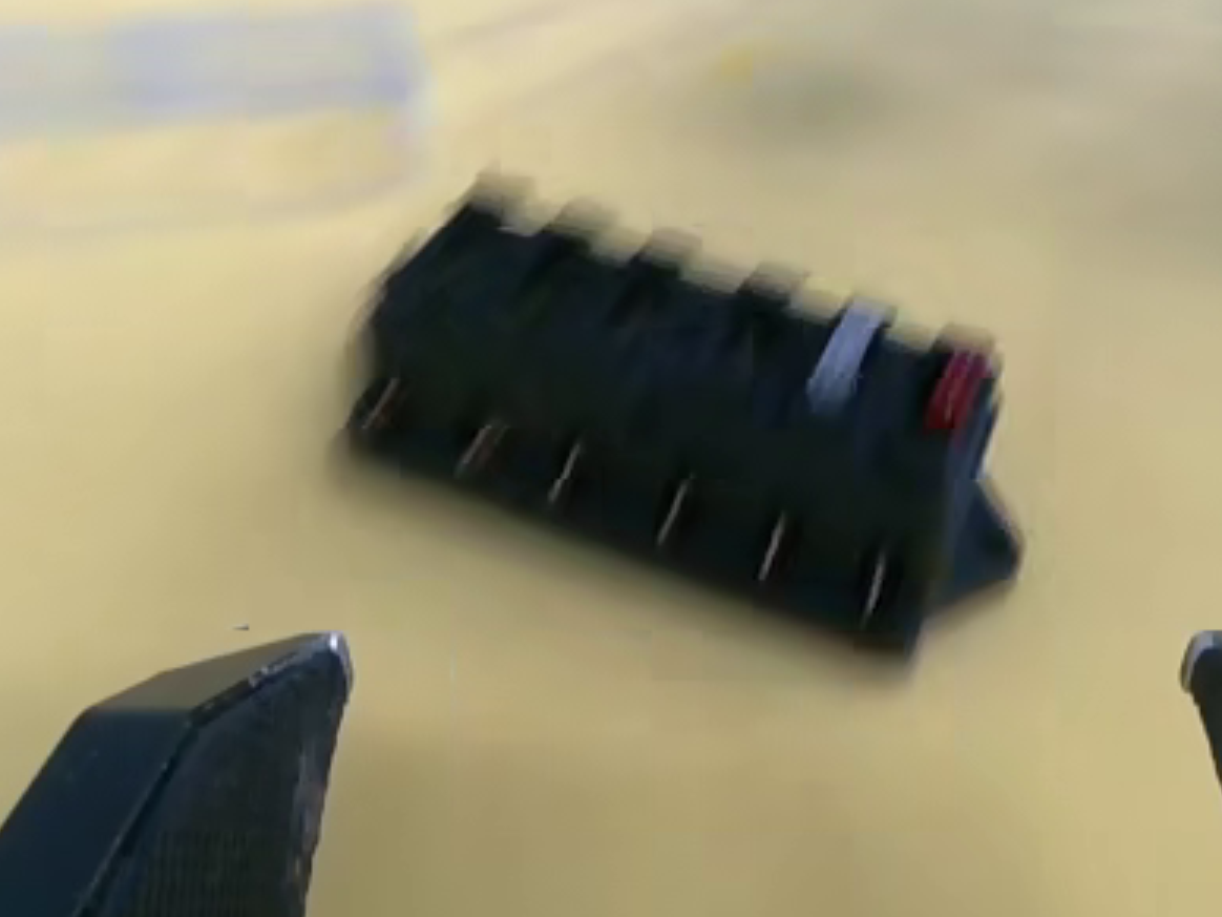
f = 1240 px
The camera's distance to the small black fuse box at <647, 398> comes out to seventeen centimetres.
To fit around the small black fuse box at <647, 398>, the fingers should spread five centimetres.
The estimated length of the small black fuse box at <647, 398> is ten centimetres.
